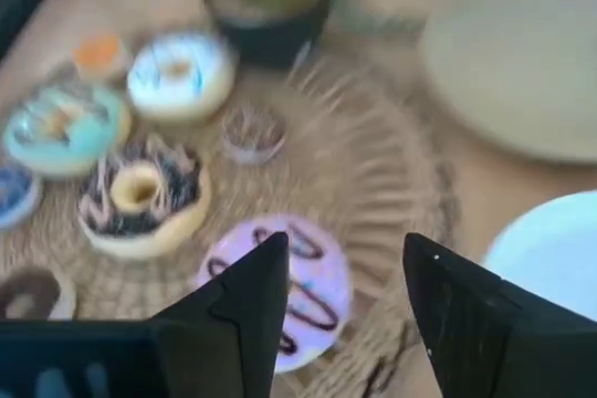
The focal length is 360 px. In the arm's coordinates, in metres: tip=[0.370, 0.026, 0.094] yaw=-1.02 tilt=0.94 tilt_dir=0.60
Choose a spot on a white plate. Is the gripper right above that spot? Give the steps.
White plate: pixel (579, 250)
Going straight down, the gripper lands at: (341, 333)
Gap right in the picture ≈ 0.133 m
Gap up in the picture ≈ 0.039 m
Picture right, in the arm's axes = (cos(yaw), sin(yaw)) = (cos(-1.02), sin(-1.02)) = (0.523, -0.852)
Picture up, in the arm's axes = (-sin(yaw), cos(yaw)) = (0.852, 0.523)
Move = gap right × picture right + gap up × picture up = 0.133 × (0.523, -0.852) + 0.039 × (0.852, 0.523) = (0.103, -0.093) m
Goal = tip + move = (0.370, 0.026) + (0.103, -0.093) = (0.473, -0.067) m
Length of the move = √(0.103² + (-0.093)²) = 0.139 m
Lined up (within 0.02 m)? 0.139 ≥ 0.02, so no
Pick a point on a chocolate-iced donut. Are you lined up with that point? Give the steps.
Chocolate-iced donut: pixel (147, 195)
Going straight down, the gripper lands at: (341, 333)
Gap right in the picture ≈ -0.114 m
Gap up in the picture ≈ 0.075 m
Picture right, in the arm's axes = (cos(yaw), sin(yaw)) = (cos(-1.02), sin(-1.02)) = (0.523, -0.852)
Picture up, in the arm's axes = (-sin(yaw), cos(yaw)) = (0.852, 0.523)
Move = gap right × picture right + gap up × picture up = -0.114 × (0.523, -0.852) + 0.075 × (0.852, 0.523) = (0.004, 0.136) m
Goal = tip + move = (0.370, 0.026) + (0.004, 0.136) = (0.374, 0.162) m
Length of the move = √(0.004² + 0.136²) = 0.136 m
Lined up (within 0.02 m)? 0.136 ≥ 0.02, so no
